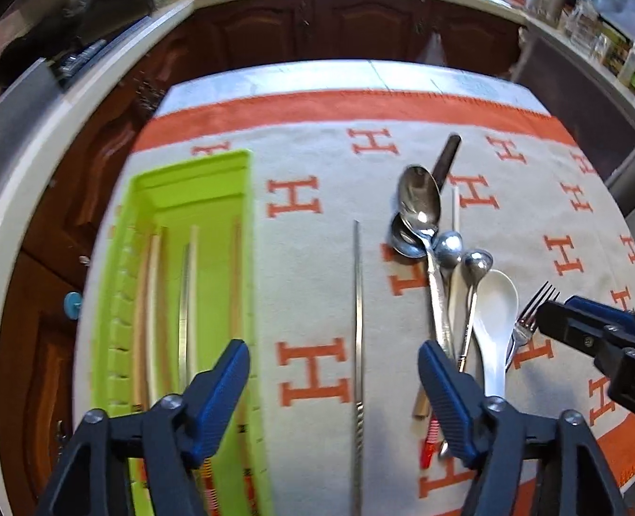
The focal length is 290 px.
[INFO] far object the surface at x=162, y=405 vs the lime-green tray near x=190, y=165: the lime-green tray near x=190, y=165
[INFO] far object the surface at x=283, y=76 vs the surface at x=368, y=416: the surface at x=283, y=76
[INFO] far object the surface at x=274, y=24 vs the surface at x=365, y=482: the surface at x=274, y=24
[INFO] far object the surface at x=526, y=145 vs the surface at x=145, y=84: the surface at x=145, y=84
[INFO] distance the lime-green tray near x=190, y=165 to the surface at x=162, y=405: 20.7 cm
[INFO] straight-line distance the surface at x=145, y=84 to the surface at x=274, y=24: 46.8 cm
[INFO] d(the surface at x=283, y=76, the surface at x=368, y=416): 43.9 cm
